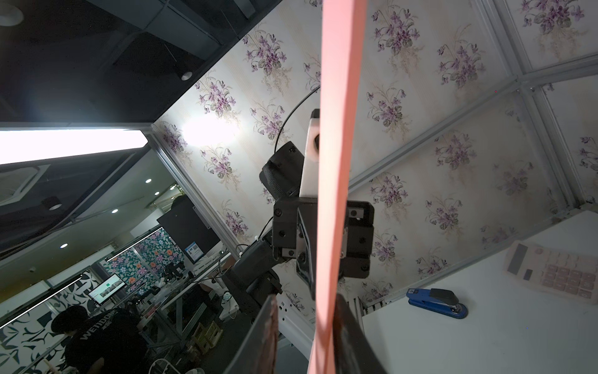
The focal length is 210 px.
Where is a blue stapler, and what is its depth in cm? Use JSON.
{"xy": [437, 302], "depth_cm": 58.4}
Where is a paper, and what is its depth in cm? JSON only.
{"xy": [336, 129], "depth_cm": 5.8}
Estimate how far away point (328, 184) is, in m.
0.066
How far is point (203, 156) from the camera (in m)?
0.756
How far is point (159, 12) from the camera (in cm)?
207.4
